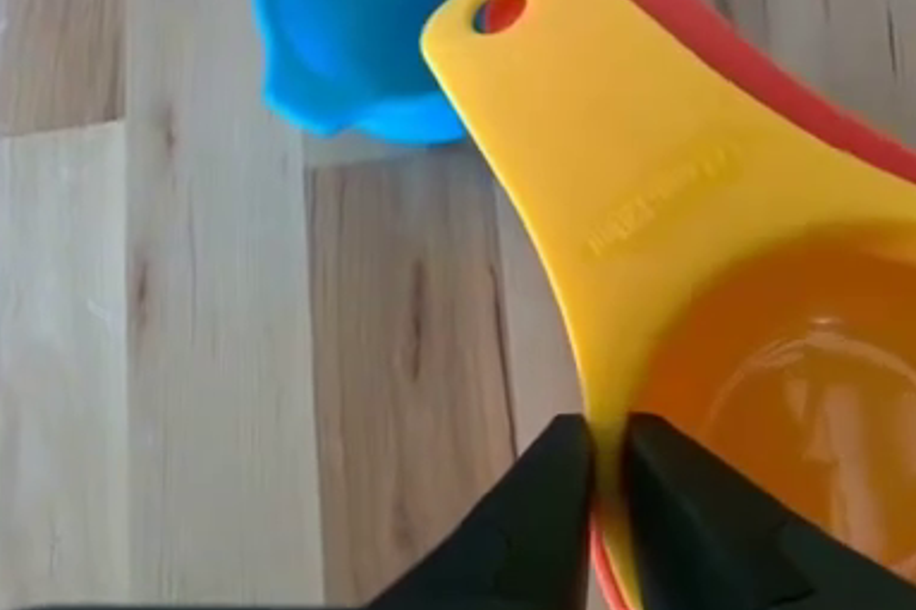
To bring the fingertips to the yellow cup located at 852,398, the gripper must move 35 millimetres right, 6 millimetres up and 5 millimetres forward.
